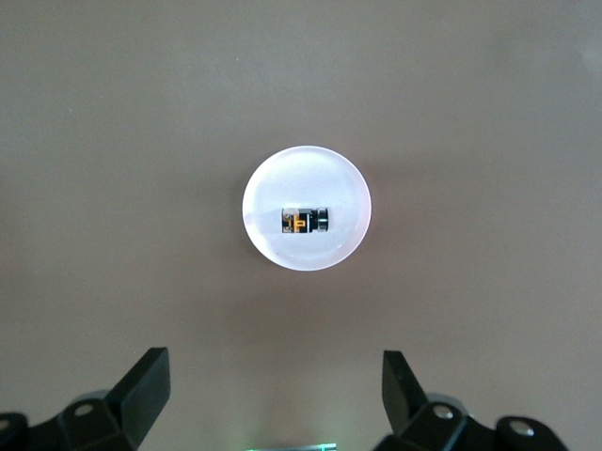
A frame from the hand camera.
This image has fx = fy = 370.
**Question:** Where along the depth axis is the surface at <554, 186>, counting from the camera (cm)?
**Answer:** 53.9 centimeters, roughly.

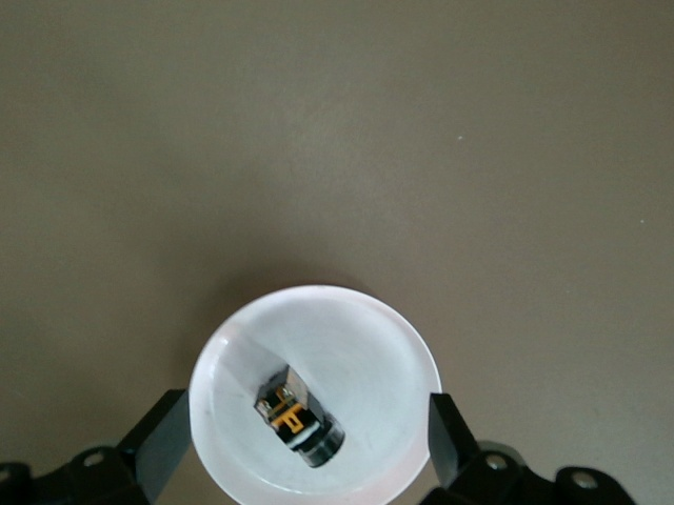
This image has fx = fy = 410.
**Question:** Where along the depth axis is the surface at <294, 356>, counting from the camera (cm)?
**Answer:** 30.6 centimeters, roughly.

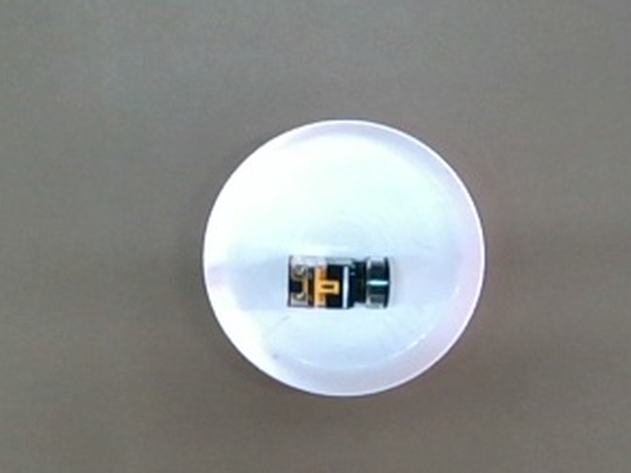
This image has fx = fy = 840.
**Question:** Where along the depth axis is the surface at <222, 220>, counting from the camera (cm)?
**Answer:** 55.4 centimeters, roughly.

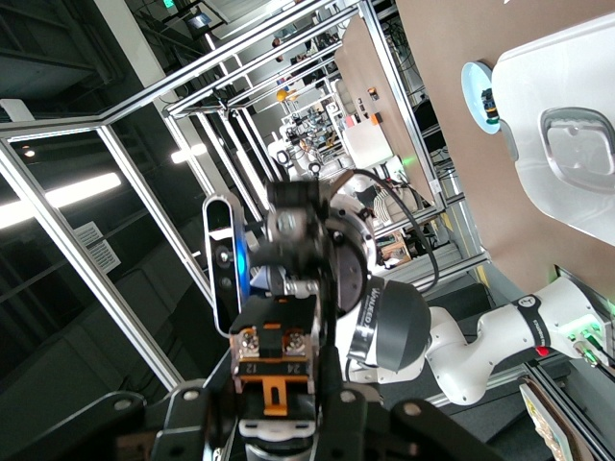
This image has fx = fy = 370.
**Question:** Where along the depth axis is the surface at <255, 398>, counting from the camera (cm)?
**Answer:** 13.3 centimeters, roughly.

